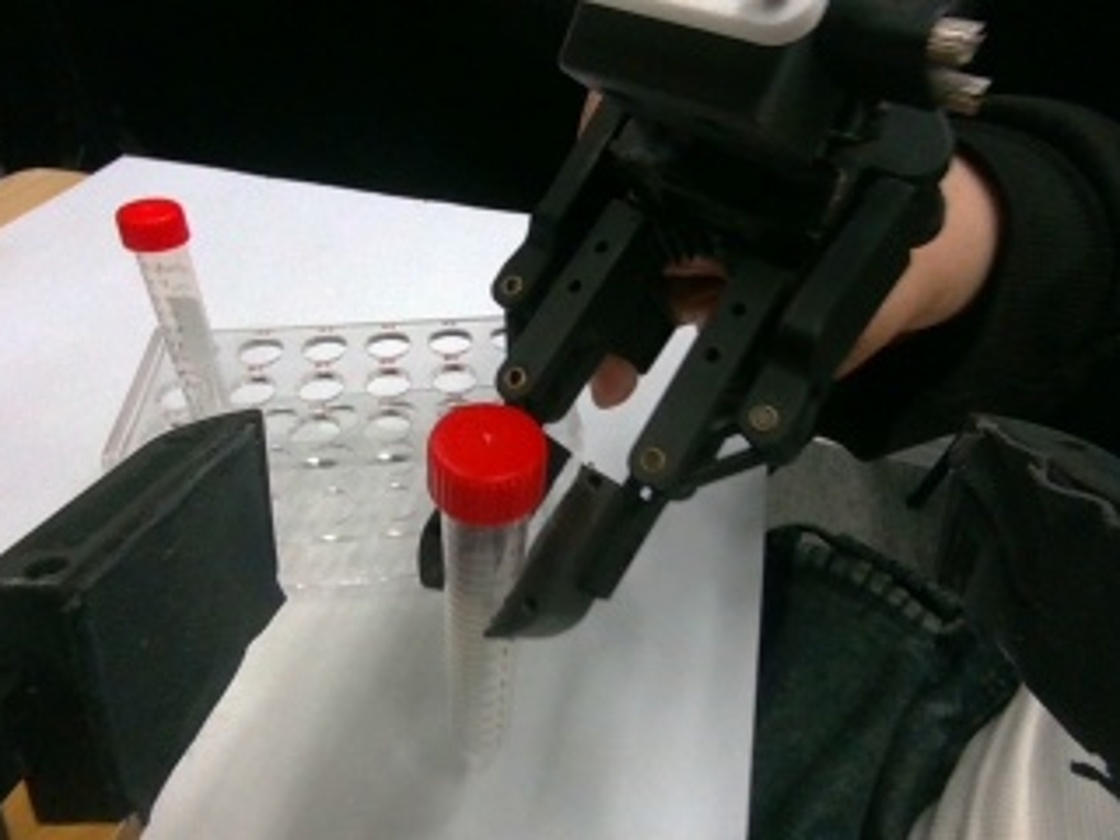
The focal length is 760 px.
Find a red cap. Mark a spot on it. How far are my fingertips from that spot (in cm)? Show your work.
Where the fingertips would meet: pixel (600, 471), depth ≈ 11.4 cm
Red cap: pixel (488, 446), depth ≈ 13.3 cm
Forward = object depth − fingertip depth = 13.3 − 11.4 = 1.9 cm
Right of the fingertips ≈ -1.8 cm
Down from the fingertips ≈ -0.3 cm
Total distance = √(forward² + right² + down²) = √(1.9² + (-1.8)² + (-0.3)²) = 2.6 cm
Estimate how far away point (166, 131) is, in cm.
128.3
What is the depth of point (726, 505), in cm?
33.1
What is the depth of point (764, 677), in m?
0.318
